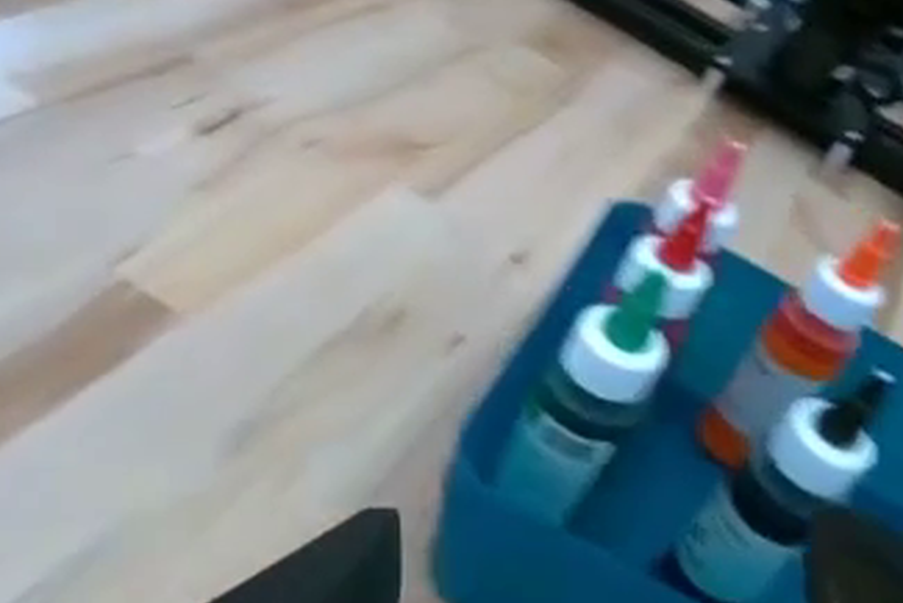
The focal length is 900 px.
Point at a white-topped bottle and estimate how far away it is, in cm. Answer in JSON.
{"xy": [593, 395], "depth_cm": 26.9}
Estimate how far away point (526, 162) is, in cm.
52.1
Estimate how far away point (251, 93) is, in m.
0.469
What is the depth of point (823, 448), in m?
0.266
